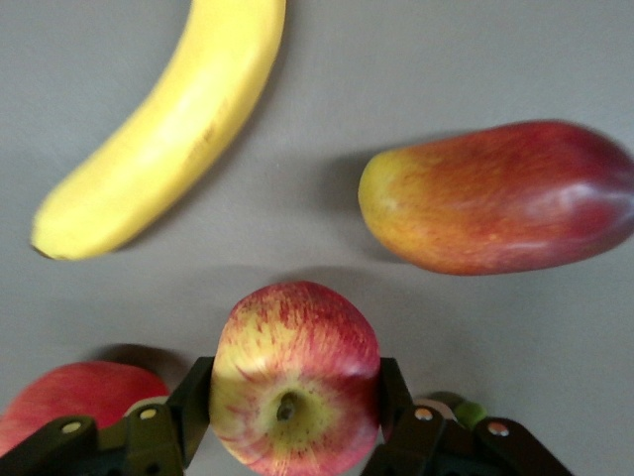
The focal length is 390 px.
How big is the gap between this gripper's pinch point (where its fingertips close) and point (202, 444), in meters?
0.10

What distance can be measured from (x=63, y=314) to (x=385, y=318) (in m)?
0.18

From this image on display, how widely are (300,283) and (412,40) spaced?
130 mm

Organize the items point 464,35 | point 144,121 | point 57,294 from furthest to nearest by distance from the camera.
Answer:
point 57,294
point 464,35
point 144,121

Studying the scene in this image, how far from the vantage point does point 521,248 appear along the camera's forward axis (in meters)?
0.15

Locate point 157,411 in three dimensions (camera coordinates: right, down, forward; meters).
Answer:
(-0.049, 0.050, 0.113)

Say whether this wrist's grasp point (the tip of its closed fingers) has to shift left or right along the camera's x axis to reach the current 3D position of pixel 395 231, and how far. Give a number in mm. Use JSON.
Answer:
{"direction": "right", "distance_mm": 42}

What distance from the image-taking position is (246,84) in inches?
6.34

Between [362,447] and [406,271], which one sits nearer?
[362,447]

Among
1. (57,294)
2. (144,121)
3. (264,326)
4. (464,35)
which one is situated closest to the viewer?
(264,326)

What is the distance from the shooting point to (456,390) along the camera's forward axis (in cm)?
22.1

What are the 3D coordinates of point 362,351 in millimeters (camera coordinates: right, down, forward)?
(15, 40, 140)

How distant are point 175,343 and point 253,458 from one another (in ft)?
0.33

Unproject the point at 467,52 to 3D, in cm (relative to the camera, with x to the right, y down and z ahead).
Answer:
(7.2, -9.4, 18.8)

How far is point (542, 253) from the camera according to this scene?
15.3 cm

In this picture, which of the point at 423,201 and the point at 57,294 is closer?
the point at 423,201

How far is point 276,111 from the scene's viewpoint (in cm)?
19.3

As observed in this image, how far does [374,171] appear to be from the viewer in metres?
0.17

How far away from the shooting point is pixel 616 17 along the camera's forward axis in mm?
186

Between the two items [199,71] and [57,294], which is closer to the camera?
[199,71]

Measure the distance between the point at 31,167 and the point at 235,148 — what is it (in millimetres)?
107

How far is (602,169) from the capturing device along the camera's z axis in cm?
14.5

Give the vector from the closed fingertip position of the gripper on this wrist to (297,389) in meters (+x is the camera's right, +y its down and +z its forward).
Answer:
(0.002, -0.011, -0.030)

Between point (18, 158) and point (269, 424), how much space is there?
0.608 feet

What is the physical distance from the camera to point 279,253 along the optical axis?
206mm

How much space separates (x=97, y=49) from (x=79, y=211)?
0.08m

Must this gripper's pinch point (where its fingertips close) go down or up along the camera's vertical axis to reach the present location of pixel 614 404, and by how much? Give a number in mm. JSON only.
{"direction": "down", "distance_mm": 33}
